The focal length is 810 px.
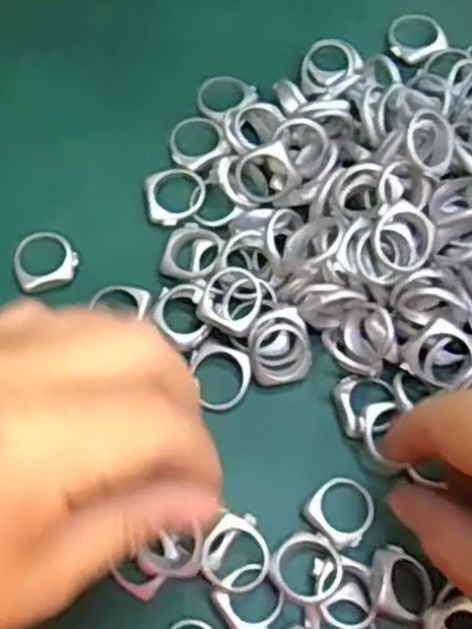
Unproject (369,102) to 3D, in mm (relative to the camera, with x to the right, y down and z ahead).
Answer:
(49, -78, 297)

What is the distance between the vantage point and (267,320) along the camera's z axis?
28.4 cm

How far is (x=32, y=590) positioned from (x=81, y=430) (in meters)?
0.045

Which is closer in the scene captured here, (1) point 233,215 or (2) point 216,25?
(1) point 233,215

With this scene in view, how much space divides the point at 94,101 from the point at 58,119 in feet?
0.054

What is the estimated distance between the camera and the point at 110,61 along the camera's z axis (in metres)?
0.328

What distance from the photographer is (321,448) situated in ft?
0.925

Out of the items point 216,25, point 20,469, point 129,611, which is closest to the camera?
point 20,469

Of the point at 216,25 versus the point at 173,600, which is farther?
the point at 216,25

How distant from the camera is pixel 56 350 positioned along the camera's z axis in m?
0.215

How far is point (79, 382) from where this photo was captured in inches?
8.06

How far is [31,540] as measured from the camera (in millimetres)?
196

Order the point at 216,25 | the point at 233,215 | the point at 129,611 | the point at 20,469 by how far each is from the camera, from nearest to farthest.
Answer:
the point at 20,469
the point at 129,611
the point at 233,215
the point at 216,25

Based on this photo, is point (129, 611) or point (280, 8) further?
point (280, 8)

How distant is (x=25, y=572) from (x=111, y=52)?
0.707ft

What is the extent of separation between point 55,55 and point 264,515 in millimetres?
201

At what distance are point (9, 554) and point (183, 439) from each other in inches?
2.03

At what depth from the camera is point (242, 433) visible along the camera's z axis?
0.281m

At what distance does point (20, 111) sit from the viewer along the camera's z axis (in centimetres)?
31.9

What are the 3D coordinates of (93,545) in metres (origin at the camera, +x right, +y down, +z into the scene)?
(-0.037, 0.061, 0.213)

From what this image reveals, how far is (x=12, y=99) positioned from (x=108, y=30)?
0.165ft

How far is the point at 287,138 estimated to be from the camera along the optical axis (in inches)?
12.07

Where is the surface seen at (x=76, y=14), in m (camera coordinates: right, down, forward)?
(-0.067, -0.126, 0.335)
